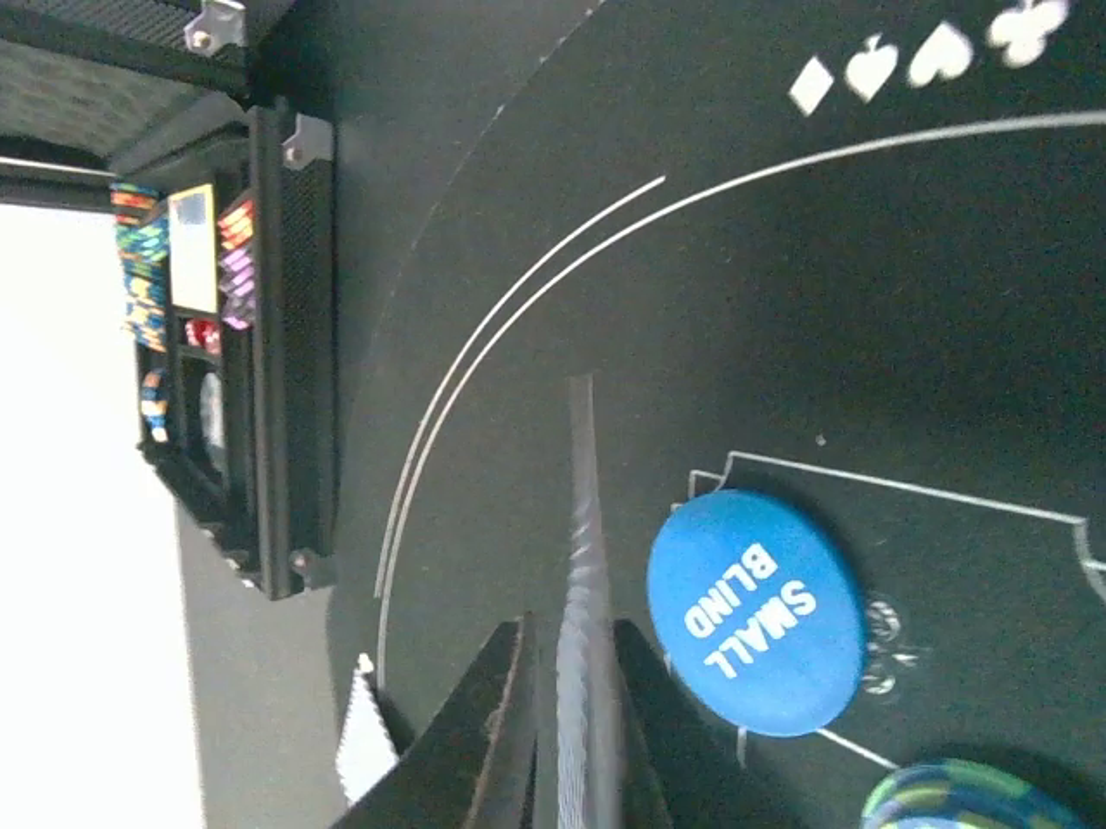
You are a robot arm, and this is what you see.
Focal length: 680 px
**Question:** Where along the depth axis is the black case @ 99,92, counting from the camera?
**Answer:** 0.283 metres

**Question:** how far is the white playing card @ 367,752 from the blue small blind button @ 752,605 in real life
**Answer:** 0.220 metres

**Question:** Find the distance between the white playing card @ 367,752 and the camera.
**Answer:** 0.285 metres

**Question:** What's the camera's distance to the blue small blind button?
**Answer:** 0.131 metres

